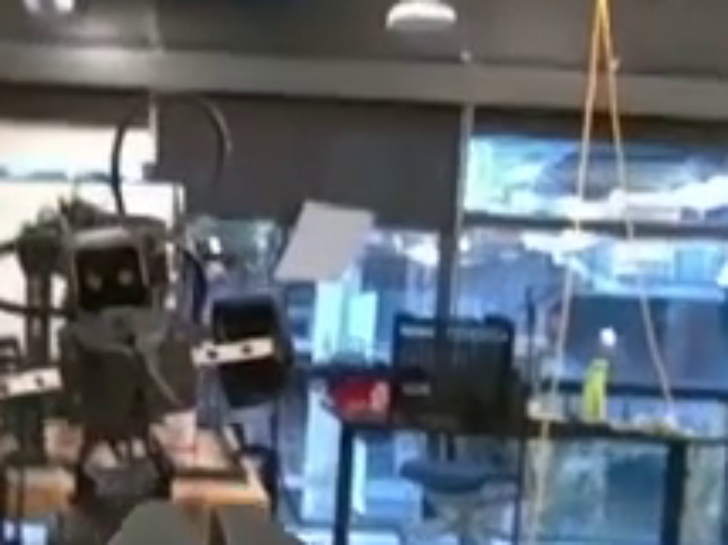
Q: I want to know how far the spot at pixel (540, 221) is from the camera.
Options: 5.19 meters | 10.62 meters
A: 5.19 meters
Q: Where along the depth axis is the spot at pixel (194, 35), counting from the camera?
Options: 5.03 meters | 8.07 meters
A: 5.03 meters
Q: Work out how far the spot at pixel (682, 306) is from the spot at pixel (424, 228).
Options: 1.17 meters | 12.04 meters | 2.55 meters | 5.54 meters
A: 1.17 meters
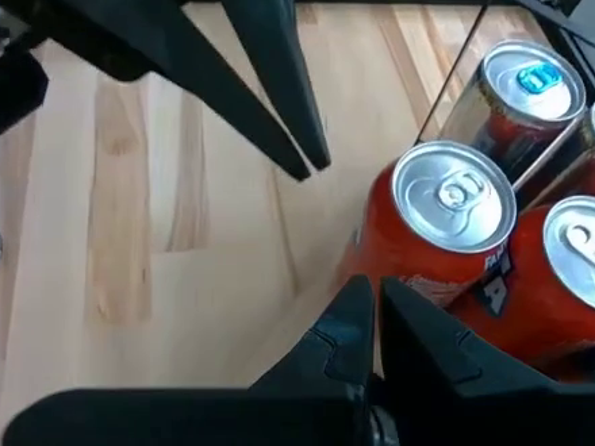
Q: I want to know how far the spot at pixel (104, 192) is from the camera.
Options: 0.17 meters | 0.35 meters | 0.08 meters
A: 0.35 meters
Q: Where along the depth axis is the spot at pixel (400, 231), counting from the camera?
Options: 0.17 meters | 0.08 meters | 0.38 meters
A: 0.17 meters
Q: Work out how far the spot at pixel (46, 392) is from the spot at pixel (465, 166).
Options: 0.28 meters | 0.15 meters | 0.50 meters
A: 0.28 meters
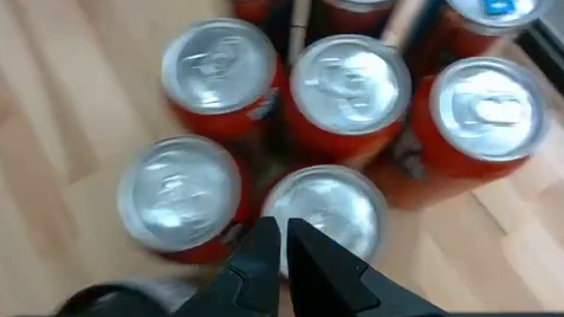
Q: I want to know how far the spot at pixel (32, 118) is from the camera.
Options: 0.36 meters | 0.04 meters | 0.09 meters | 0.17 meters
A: 0.36 meters
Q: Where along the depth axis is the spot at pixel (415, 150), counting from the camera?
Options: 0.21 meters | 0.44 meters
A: 0.21 meters
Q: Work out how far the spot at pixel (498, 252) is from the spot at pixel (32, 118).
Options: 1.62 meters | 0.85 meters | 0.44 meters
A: 0.44 meters
